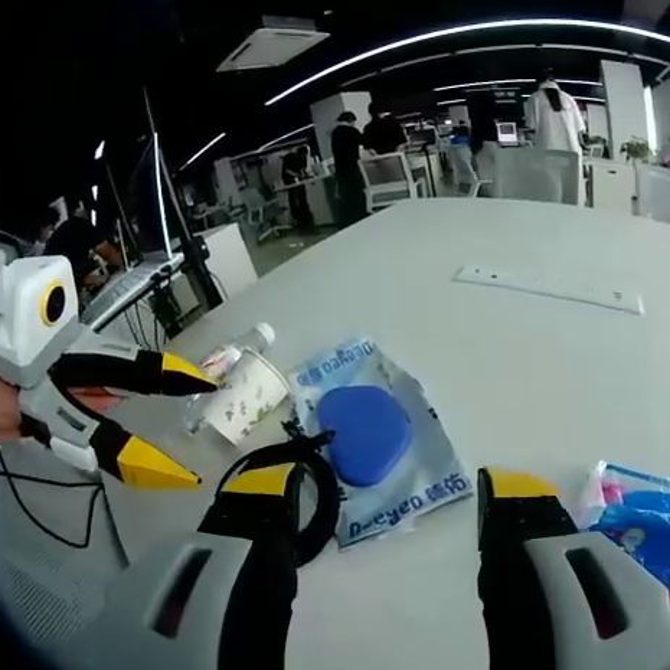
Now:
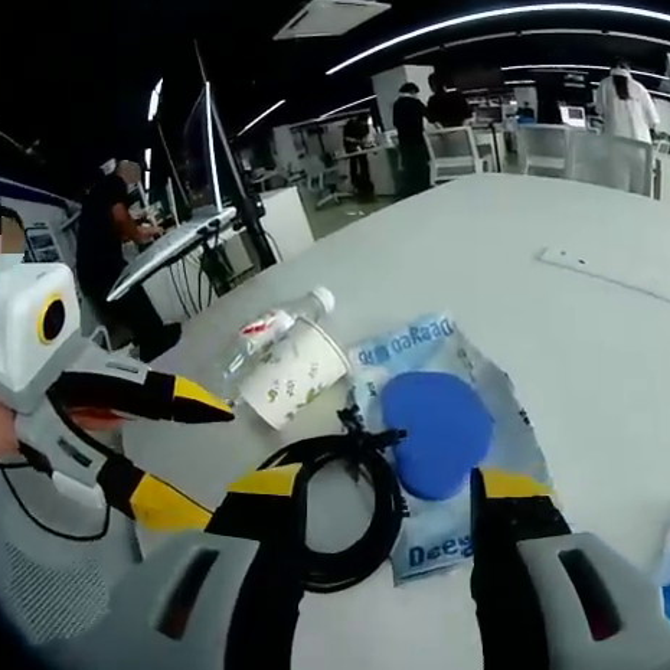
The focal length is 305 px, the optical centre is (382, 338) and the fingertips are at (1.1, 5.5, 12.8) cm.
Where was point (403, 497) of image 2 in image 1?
[340, 486]
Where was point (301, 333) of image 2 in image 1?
[248, 364]
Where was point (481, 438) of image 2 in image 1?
[398, 433]
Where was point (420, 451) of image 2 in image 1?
[350, 448]
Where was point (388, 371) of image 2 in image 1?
[321, 388]
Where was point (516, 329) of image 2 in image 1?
[429, 342]
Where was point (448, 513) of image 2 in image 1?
[377, 494]
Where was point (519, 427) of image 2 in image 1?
[429, 421]
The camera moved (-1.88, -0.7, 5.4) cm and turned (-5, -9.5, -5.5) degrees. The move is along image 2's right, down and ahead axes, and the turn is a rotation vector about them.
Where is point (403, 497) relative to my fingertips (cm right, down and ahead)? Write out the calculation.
In image 1: (340, 486)
Lens distortion: noticeable, but triangulation still works here
Without the rotation = (340, 486) rotated by (5, 9.5, 5.5) degrees = (379, 451)
Shift in y = 451 - 497 = -46 px
Pixels from centre = 451 - 338 = 113 px
Depth = (focal length * move down - pixels from centre * move ahead) / shift = (305 * (-0.7) - 113 * 5.4) / (-46) = (-213.5 - 610.2) / (-46) = -823.7 / (-46) = 17.9 cm
Right of the camera ≈ 1.4 cm
Down from the camera ≈ 10.4 cm
Offset = (right, down, depth) - fingertips = (1.4, 10.4, 17.9) - (1.1, 5.5, 12.8) = (0.3, 4.9, 5.1) cm
Would the fingertips close on that exact spot? no
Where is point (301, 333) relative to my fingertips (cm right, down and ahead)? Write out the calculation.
In image 1: (248, 364)
Lens distortion: small
Without the rotation = (248, 364) rotated by (5, 9.5, 5.5) degrees = (304, 327)
Shift in y = 327 - 333 = -6 px, too small to triangulate
Depth by eye ≈ 23.4 cm
Right of the camera ≈ -6.4 cm
Down from the camera ≈ -0.4 cm
Offset = (right, down, depth) - fingertips = (-6.4, -0.4, 23.4) - (1.1, 5.5, 12.8) = (-7.5, -5.9, 10.6) cm
Would the fingertips close on that exact spot? no
